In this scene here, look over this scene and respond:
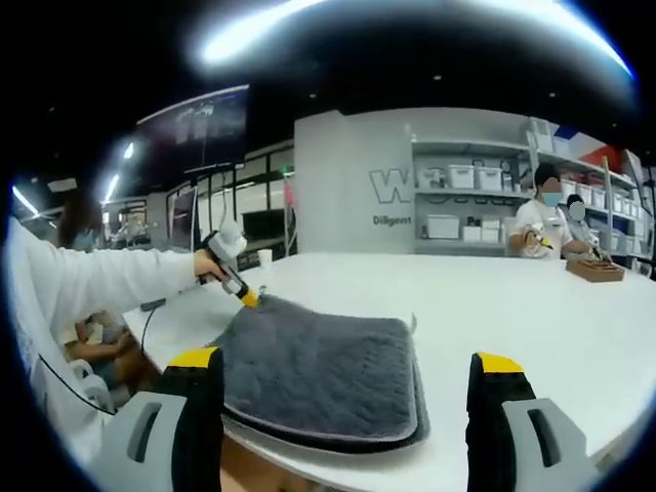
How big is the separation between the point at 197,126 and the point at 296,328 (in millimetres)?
828

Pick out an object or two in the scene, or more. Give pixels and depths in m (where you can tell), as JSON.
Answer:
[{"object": "white sleeve", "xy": [104, 286]}, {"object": "wooden tray", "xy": [598, 268]}, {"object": "towel", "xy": [318, 364], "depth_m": 0.299}, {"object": "person", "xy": [549, 220]}]

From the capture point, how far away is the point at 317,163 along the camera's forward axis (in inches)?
126.78

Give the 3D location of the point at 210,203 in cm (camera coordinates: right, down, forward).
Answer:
(-333.8, -133.0, 488.5)

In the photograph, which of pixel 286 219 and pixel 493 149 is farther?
pixel 286 219

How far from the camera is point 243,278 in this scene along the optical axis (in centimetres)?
85.1

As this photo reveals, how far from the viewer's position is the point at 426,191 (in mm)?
2226

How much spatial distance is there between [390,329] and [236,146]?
77.5 cm

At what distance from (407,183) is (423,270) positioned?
223.3cm

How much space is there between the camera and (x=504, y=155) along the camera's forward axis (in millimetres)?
1984

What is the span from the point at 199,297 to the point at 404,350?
64.7cm

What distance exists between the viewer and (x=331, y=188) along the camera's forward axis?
10.477ft

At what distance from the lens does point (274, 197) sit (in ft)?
13.286

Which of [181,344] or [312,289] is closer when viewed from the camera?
[181,344]

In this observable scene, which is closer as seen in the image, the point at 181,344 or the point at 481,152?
the point at 181,344

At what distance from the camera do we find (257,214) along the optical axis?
3.943 m

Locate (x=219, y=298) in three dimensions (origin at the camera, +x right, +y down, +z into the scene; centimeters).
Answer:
(-37.7, 14.3, 61.0)

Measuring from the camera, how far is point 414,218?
2.616 m
